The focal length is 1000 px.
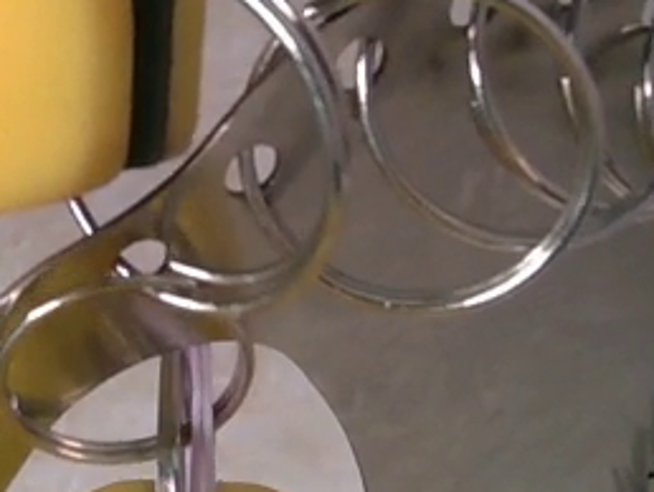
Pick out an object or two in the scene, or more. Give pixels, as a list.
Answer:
- key [181, 440]
- keyring [330, 125]

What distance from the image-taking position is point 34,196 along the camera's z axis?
58mm

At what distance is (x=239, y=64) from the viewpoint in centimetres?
59.8

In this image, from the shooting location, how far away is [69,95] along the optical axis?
56 millimetres

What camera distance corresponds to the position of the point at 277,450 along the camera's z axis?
40.9 cm

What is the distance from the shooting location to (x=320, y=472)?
399mm

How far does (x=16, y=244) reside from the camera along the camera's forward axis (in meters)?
0.527
